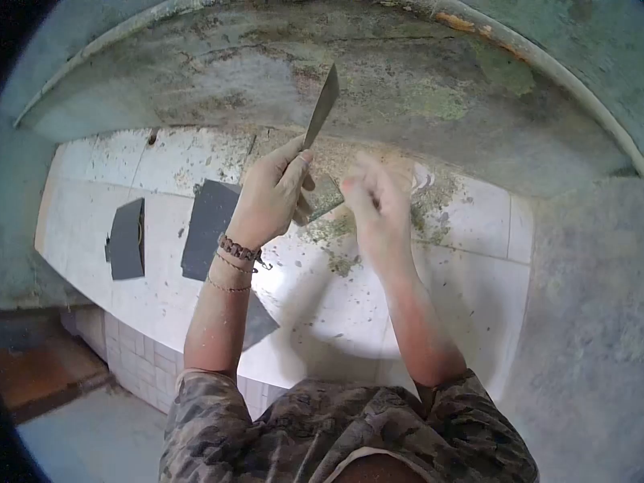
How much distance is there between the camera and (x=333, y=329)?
520 millimetres

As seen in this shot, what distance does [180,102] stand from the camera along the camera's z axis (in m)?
0.462

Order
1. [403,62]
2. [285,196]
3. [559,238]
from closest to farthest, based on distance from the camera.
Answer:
[285,196], [403,62], [559,238]

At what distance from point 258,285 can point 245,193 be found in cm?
34.4

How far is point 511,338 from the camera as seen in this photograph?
18.84 inches

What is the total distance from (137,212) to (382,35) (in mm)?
719

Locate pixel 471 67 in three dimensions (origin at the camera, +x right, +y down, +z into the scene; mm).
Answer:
(195, -241, 229)

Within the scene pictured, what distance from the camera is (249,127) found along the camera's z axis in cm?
56.4

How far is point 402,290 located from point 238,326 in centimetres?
19.6

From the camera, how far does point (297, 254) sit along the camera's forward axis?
0.542 metres

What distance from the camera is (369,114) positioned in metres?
0.424

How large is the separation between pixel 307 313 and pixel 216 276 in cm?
32.7

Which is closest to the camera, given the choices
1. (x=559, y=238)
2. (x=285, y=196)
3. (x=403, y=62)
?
(x=285, y=196)

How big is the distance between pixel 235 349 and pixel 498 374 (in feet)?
2.157

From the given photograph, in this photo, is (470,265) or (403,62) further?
(470,265)

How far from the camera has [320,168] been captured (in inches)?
21.96

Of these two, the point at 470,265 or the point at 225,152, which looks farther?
the point at 225,152

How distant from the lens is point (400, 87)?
326 mm

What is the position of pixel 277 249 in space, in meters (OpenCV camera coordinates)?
(-0.099, 0.019, 0.546)

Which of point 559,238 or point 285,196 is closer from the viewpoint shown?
point 285,196

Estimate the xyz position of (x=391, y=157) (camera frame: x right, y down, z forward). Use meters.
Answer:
(0.162, -0.202, 0.548)

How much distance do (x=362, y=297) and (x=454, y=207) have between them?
30.9cm

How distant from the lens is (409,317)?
0.840ft
